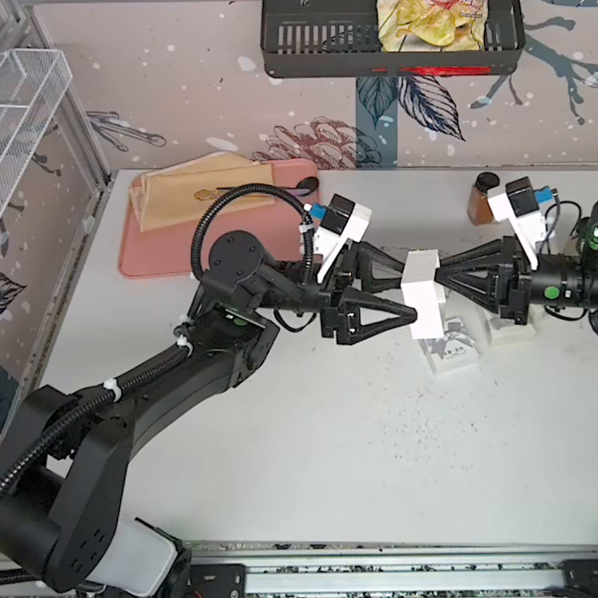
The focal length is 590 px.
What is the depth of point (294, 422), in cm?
89.2
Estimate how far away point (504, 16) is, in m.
0.944
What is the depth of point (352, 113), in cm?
117.2
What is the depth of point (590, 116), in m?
1.190
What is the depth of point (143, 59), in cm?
107.4
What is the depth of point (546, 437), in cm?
87.9
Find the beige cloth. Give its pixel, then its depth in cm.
(182, 191), 119.5 cm
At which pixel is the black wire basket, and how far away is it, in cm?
(302, 37), 107.7 cm
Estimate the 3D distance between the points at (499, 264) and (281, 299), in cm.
24.2
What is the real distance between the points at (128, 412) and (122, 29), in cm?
75.9
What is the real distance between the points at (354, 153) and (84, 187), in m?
0.573
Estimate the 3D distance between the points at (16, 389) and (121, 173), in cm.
46.7
